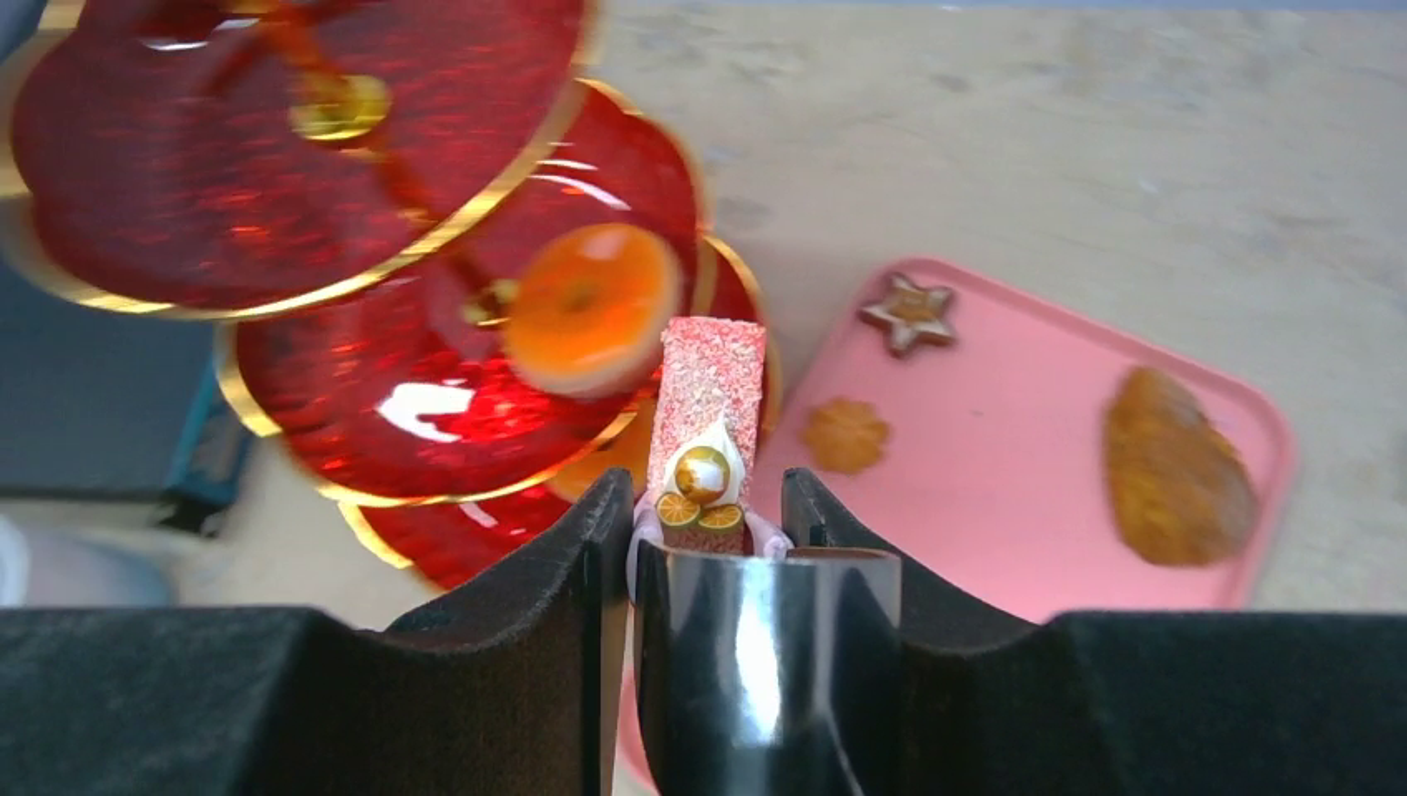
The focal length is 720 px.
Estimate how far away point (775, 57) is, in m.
0.490
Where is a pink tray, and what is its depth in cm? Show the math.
Location: (984, 498)
Edges: (809, 371), (1266, 550)
Size in the image = √((1266 - 809)² + (550 - 371)²) = 491 px
Physical size ≈ 22.8 cm
Distance = focal length × physical size / size in the image = 720 × 22.8 / 491 = 33.4 cm
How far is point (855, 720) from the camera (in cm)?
7.3
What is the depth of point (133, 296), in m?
0.164
